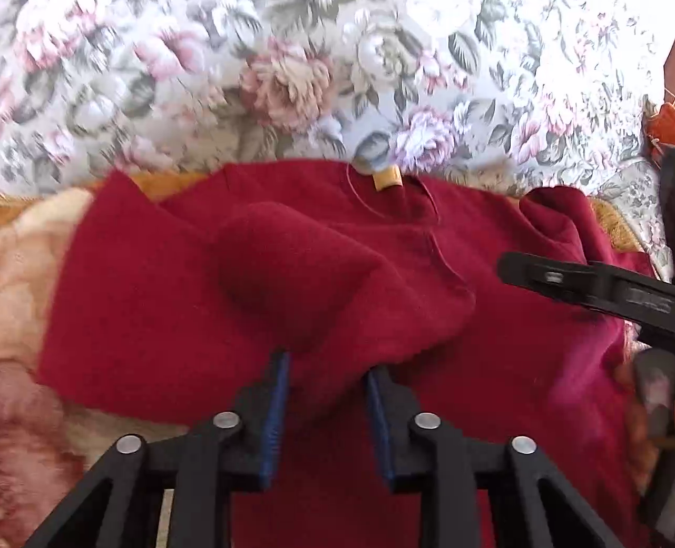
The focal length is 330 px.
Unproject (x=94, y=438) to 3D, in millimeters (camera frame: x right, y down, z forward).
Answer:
(-121, 82, 113)

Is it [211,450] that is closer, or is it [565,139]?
[211,450]

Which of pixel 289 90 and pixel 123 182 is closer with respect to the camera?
pixel 123 182

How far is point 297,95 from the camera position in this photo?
0.255 metres

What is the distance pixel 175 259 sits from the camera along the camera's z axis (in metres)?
0.159

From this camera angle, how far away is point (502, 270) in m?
0.162

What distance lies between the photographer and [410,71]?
269mm

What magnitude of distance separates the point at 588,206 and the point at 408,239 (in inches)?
10.04

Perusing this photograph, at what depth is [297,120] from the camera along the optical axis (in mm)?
269

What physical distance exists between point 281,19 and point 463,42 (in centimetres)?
19.6

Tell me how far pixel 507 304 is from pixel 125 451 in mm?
228

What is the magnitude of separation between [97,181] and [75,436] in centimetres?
22.0

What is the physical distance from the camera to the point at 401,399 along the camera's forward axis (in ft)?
0.281

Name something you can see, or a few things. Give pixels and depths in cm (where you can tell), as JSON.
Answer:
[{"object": "tan label", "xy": [387, 178], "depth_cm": 29.1}, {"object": "orange cloth", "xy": [668, 129]}, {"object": "floral bedspread", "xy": [275, 46], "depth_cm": 22.7}, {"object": "small dark red sweater", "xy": [512, 361], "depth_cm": 16.7}]

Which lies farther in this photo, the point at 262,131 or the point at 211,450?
the point at 262,131

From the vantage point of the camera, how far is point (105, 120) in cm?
21.1

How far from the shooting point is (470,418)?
0.463 feet

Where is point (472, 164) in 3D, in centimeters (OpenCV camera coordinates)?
(16.0, -13.0, 34.6)
